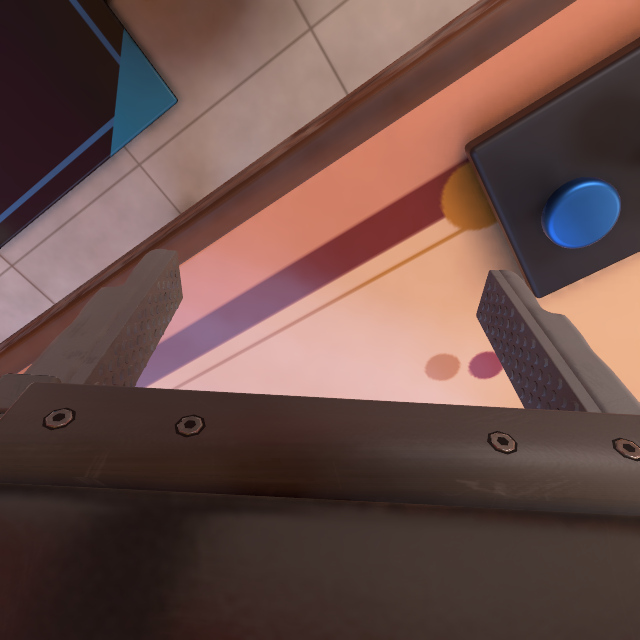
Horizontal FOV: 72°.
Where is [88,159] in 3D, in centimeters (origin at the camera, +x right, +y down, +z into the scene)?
(-55.1, -38.2, 105.4)

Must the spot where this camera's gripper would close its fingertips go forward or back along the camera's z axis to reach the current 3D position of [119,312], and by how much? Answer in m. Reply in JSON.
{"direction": "back", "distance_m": 0.043}

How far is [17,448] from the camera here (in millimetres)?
65

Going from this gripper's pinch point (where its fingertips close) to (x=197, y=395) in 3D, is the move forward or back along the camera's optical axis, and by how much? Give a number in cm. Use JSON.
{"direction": "back", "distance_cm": 8.7}

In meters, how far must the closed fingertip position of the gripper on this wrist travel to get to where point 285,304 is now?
0.205

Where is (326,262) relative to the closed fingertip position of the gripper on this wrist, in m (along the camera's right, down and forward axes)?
(0.001, -0.031, 0.181)

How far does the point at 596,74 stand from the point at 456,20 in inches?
3.98

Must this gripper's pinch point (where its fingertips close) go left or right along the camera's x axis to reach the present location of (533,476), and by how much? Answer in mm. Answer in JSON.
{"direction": "right", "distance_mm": 28}

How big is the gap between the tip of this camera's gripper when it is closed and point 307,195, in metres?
0.171

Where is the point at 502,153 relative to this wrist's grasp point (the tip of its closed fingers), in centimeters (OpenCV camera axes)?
(11.0, -9.1, 11.5)

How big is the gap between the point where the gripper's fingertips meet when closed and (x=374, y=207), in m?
0.174

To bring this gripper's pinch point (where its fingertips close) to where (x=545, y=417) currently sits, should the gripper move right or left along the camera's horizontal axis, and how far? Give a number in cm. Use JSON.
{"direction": "right", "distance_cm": 3.5}

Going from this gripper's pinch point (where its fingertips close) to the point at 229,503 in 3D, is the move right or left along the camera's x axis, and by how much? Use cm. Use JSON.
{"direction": "left", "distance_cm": 1.7}

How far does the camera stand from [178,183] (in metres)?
1.093

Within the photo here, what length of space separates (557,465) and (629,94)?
0.934 feet

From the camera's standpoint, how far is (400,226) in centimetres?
32.7

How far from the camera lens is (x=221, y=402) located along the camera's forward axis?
0.076 meters

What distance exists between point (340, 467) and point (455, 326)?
32.7cm

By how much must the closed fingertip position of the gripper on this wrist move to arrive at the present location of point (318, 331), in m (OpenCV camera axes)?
(-0.006, 0.023, 0.216)

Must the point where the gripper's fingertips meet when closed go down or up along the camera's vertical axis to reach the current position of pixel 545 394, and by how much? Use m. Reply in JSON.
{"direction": "down", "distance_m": 0.033}
